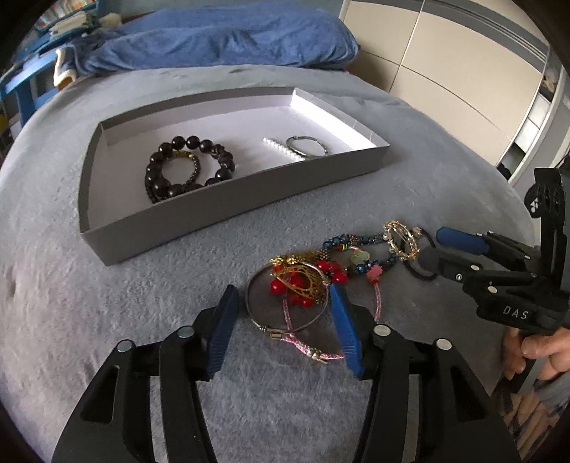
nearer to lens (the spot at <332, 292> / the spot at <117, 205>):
The spot at <332, 292>
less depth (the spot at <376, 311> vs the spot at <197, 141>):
The spot at <376, 311>
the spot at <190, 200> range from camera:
117 millimetres
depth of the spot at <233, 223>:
152 millimetres
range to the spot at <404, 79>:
1053 millimetres
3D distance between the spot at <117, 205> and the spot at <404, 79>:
1675 millimetres
